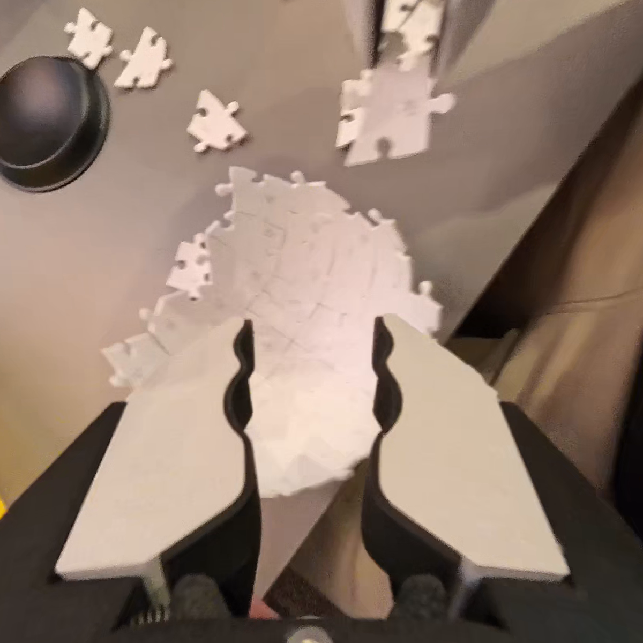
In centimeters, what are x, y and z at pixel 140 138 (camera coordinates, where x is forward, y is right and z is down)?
(26.9, -11.0, -10.8)

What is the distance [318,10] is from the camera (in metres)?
0.26

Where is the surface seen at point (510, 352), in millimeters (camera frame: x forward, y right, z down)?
(260, 113, 21)

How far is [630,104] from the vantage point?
249mm

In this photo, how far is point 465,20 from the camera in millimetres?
124

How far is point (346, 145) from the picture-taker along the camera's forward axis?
9.49 inches

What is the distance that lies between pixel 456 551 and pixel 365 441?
4.18 inches

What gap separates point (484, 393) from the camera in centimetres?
9.4

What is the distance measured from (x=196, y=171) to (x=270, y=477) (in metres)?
0.18

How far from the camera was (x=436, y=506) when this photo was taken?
0.223 feet

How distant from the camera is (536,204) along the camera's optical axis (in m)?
0.22

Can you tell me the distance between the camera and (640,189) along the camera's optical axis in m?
0.23

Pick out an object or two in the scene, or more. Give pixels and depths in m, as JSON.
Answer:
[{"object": "black dome-shaped stand", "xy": [46, 125], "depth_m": 0.268}]
